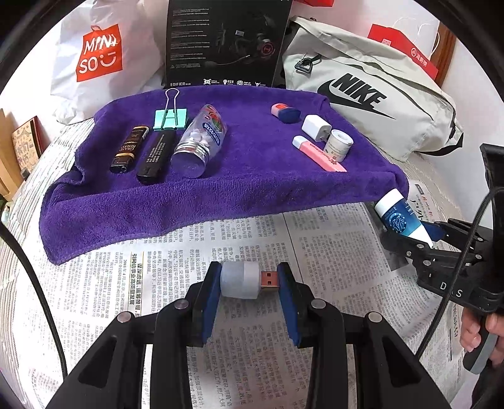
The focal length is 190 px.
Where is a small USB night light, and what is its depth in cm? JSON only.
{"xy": [241, 280], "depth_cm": 10.4}
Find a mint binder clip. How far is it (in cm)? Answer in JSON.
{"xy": [170, 118], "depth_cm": 20.0}
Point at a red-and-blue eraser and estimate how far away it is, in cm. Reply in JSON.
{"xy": [283, 112], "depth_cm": 23.7}
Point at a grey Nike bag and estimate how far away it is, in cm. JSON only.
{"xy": [372, 94], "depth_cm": 22.9}
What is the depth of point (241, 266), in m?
0.110
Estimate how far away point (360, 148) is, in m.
0.208
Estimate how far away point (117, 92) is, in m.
0.214
